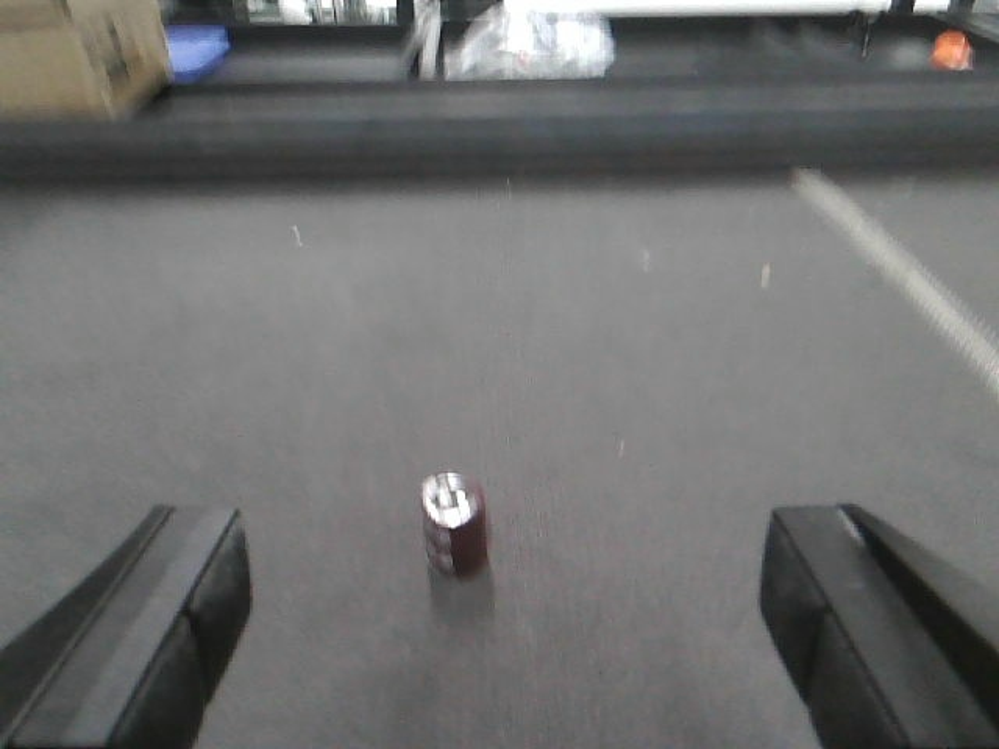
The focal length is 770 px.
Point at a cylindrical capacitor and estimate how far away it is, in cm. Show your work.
Pixel: (453, 498)
Edges: (451, 472), (458, 575)
Apparent size = sqrt((458 - 451)^2 + (575 - 472)^2) = 103 px
True size: about 4.9 cm
Depth = focal length * true size / apparent size = 770 * 4.9 / 103 = 36.6 cm
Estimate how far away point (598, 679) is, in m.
0.329
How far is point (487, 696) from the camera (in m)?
0.322
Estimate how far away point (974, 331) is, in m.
0.548
